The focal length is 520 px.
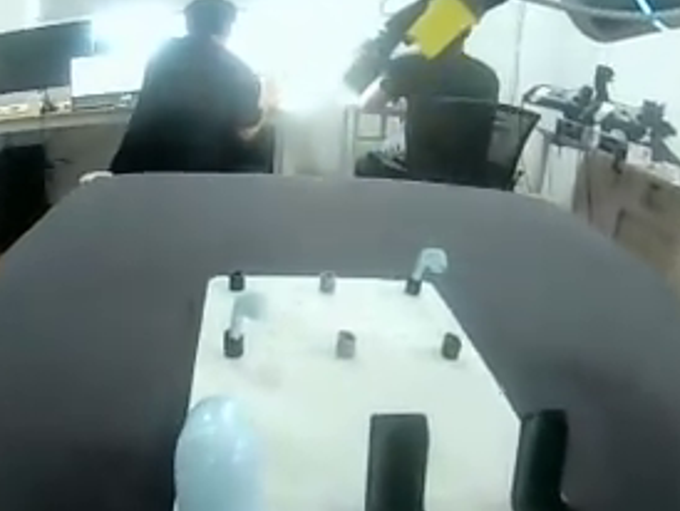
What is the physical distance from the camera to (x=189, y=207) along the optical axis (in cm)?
54.1

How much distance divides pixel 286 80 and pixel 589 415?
8.449ft

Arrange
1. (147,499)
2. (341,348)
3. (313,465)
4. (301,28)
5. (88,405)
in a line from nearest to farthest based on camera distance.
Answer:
(147,499), (313,465), (88,405), (341,348), (301,28)

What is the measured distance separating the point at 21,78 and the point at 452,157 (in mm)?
2056

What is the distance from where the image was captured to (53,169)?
2508 mm

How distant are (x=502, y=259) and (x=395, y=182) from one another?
0.922ft

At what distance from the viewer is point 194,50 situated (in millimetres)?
1729

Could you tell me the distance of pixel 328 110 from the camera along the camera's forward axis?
105.02 inches

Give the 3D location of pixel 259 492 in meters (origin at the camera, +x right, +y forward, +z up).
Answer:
(-0.022, 0.133, -0.066)

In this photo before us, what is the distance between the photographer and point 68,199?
1.836 ft

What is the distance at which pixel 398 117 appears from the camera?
2.221 meters

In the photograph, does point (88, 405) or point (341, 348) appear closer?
point (88, 405)

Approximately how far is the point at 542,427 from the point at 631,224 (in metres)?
1.996

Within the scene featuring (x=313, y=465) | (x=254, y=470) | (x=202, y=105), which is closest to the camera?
(x=254, y=470)

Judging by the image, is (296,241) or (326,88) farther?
(326,88)

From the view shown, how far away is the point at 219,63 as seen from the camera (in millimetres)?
1745

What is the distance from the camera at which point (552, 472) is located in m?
0.172

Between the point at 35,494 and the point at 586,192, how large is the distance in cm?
236.4

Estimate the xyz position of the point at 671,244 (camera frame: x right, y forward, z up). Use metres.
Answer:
(1.185, 1.608, 0.101)

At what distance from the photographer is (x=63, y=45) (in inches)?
85.23

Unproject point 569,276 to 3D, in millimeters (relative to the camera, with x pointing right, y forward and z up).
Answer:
(216, 459, -12)

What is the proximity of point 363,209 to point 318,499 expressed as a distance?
0.427 meters

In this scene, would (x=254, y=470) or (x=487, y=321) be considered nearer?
(x=254, y=470)
